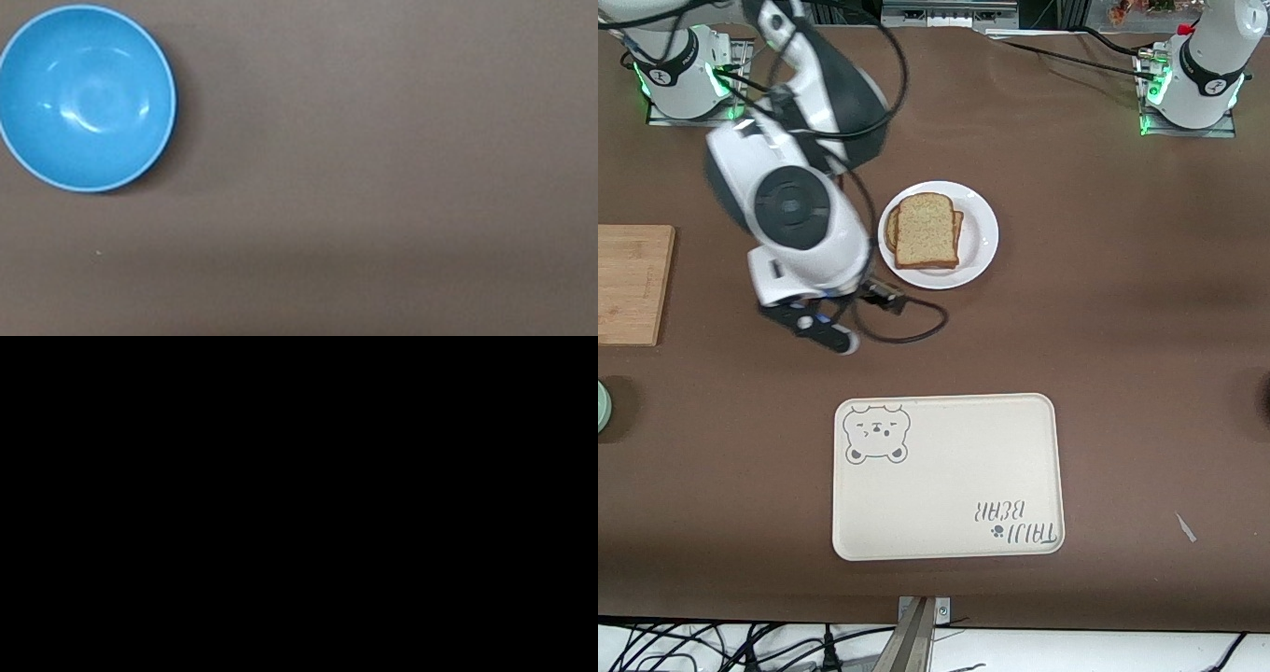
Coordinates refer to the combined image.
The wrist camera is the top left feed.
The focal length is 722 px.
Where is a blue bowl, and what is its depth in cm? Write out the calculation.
Pixel: (84, 99)
Edge pixels: (85, 4), (85, 193)
Size in pixels = 193 - 4 = 189 px
Actual size ≈ 13.8 cm
Distance from the camera = focal length · actual size / size in pixels = 722 · 13.8 / 189 = 52.7 cm
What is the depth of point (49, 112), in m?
0.554
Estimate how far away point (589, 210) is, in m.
0.562
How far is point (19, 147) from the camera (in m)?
0.536
